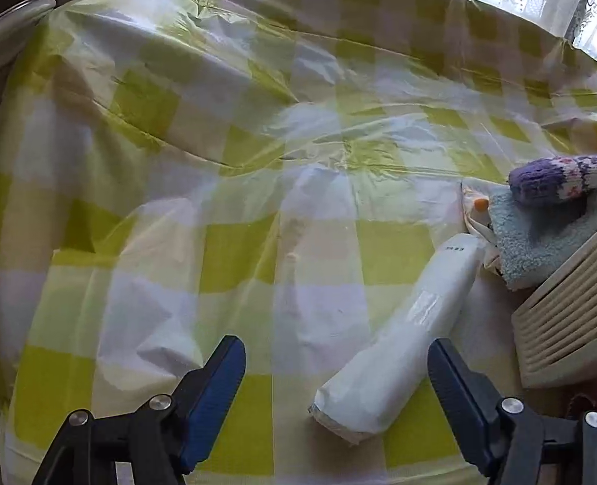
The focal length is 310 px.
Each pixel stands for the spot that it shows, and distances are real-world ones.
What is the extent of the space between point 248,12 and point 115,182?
307 mm

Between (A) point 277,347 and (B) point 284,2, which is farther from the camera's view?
(B) point 284,2

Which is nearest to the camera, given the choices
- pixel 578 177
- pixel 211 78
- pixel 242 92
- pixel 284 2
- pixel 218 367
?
pixel 218 367

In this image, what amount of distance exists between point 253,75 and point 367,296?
0.824ft

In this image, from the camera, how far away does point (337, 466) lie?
0.414ft

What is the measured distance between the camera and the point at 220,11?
314 mm

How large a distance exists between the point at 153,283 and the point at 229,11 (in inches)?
14.06

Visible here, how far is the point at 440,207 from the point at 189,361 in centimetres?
22.0

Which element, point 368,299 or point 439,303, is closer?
point 439,303

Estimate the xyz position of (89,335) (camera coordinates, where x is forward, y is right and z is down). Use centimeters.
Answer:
(13.9, -11.8, 4.9)

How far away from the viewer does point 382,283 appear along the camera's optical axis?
0.194m

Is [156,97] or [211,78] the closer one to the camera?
[156,97]

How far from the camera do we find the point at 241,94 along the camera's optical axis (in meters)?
0.280

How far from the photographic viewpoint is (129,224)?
201 mm

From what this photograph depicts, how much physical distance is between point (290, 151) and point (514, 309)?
0.229 meters

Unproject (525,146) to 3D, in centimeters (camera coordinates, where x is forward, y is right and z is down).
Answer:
(32.6, 30.1, -13.6)

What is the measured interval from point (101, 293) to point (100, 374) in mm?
48

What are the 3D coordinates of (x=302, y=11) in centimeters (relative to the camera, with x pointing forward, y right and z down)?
(35.9, -0.6, -33.1)

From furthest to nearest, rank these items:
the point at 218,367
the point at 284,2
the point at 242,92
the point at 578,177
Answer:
the point at 284,2 > the point at 242,92 > the point at 578,177 > the point at 218,367

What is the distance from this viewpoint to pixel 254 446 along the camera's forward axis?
0.133m

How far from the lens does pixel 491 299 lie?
0.184 meters

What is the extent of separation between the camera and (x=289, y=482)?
0.397ft

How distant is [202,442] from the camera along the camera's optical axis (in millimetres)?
71
